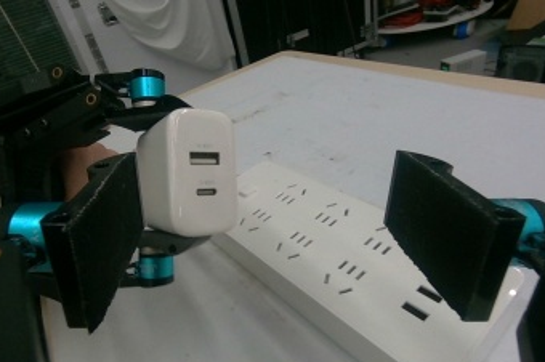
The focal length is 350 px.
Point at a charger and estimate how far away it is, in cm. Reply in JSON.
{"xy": [189, 172], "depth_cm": 12.8}
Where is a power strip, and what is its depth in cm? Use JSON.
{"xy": [347, 271], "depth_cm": 20.8}
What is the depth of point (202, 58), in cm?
180.9
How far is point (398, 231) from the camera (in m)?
0.106
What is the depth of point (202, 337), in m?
0.230
